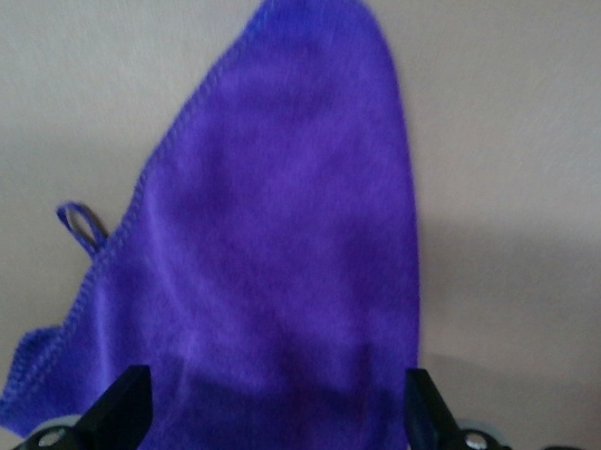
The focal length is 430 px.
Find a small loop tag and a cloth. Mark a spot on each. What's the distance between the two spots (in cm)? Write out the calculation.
Small loop tag: at (81, 226), depth ≈ 17.1 cm
Cloth: at (274, 285), depth ≈ 16.1 cm
Offset in the image plane ≈ 8.1 cm
Depth offset = 17.1 − 16.1 = 1.0 cm
Total distance = √(offset in the image plane² + depth offset²) = √(8.1² + 1.0²) = 8.2 cm
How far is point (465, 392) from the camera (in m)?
0.17
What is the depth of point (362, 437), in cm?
16.7
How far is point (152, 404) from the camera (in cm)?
15.2
